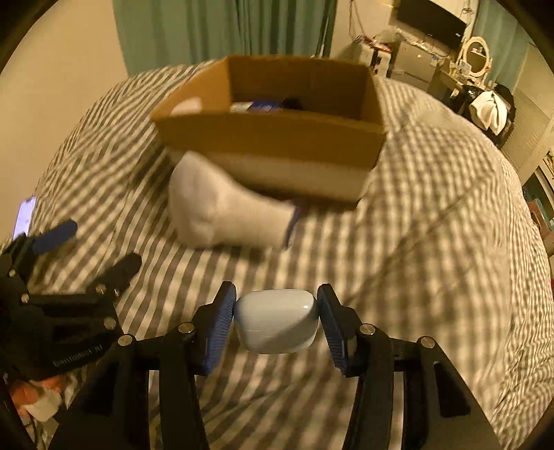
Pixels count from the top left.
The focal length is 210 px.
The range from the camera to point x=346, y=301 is 18.2cm.
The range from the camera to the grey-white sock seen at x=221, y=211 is 17.4cm.
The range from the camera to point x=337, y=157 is 16.4cm.
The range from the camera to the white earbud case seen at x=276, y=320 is 10.2cm.
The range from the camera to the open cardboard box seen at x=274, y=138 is 16.1cm.
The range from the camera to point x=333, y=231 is 21.9cm.
